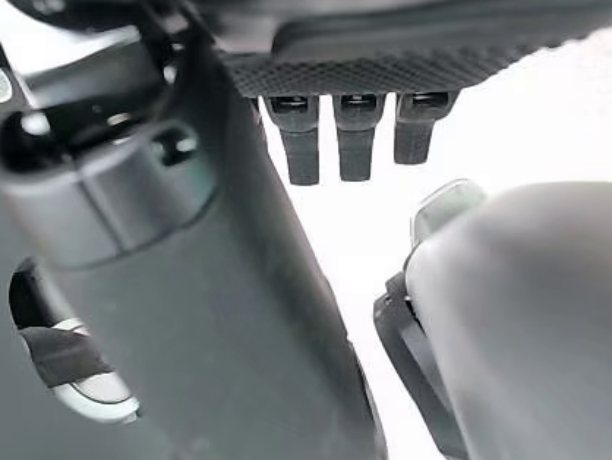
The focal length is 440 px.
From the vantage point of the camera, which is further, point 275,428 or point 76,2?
point 275,428

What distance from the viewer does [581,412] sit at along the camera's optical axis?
7.0 centimetres

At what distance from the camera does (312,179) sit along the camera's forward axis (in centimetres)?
16.7

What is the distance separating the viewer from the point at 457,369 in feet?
0.294

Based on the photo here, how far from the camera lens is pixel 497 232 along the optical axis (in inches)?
4.35

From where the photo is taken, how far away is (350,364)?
0.267ft

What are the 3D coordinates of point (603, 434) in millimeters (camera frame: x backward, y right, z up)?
(-66, 44, -30)

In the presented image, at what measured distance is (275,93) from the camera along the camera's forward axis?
8.9 cm

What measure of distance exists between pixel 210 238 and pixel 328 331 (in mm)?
30

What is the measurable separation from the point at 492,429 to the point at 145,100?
0.248 feet

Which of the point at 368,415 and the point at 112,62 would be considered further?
the point at 368,415

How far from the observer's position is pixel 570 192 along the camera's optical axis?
12.0 centimetres

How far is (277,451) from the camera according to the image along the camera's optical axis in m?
0.074

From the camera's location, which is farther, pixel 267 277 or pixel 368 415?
pixel 368 415

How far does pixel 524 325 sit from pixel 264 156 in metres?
0.062

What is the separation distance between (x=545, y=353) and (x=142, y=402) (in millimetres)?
69

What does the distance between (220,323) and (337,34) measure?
0.042 metres

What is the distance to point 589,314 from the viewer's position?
0.280 ft

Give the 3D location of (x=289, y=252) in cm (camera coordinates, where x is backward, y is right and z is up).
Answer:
(-6.6, -0.3, -0.3)

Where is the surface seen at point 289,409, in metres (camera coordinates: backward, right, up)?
(-0.071, -0.003, -0.029)
